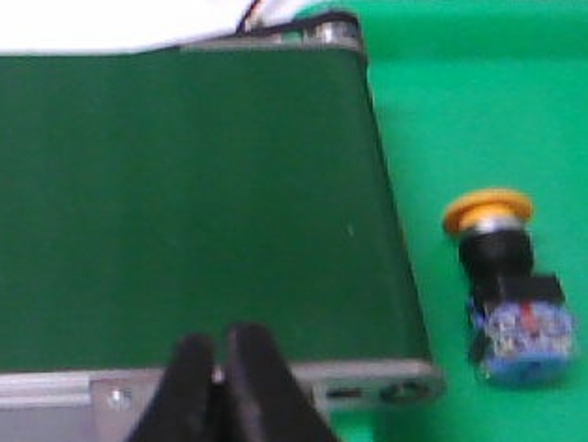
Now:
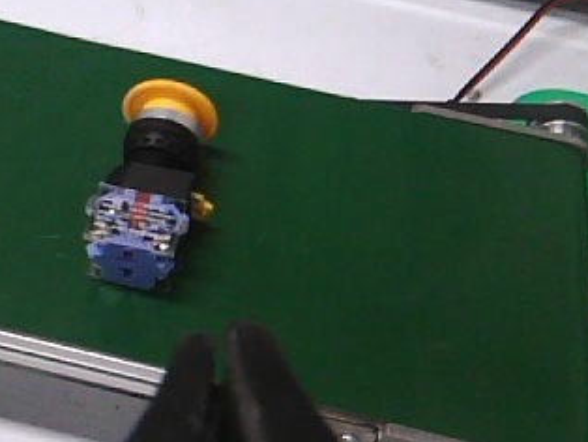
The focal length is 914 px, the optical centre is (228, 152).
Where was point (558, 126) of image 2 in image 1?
[329, 33]
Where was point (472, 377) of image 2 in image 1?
[287, 299]
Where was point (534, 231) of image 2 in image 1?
[323, 141]
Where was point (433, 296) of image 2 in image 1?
[235, 230]
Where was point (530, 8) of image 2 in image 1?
out of view
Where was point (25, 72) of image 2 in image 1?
out of view
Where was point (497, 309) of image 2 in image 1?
[299, 227]
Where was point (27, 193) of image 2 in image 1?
out of view
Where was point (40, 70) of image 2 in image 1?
out of view
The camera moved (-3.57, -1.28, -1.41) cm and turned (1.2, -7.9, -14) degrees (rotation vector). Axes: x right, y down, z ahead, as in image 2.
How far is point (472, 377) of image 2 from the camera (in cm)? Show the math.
Match in image 1: (287, 299)
Lens distortion: small
With the camera's turn undone = (287, 299) rotated by (-1.2, 7.9, 14) degrees = (374, 347)
Disparity in x = 374 - 472 = -98 px
Pixels from centre = 374 - 228 = 146 px
Depth = (focal length * move right - pixels from centre * move ahead) / disparity = (914 * (-3.57) - 146 * (-1.41)) / (-98) = (-3262.98 - (-205.86)) / (-98) = -3057.12 / (-98) = 31.2 cm
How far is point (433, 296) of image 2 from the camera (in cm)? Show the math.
Match in image 1: (235, 230)
Lens distortion: small
With the camera's turn undone = (235, 230) rotated by (-1.2, 7.9, 14) degrees = (339, 265)
Disparity in x = 339 - 433 = -94 px
Pixels from centre = 339 - 228 = 111 px
Depth = (focal length * move right - pixels from centre * move ahead) / disparity = (914 * (-3.57) - 111 * (-1.41)) / (-94) = (-3262.98 - (-156.51)) / (-94) = -3106.47 / (-94) = 33.0 cm
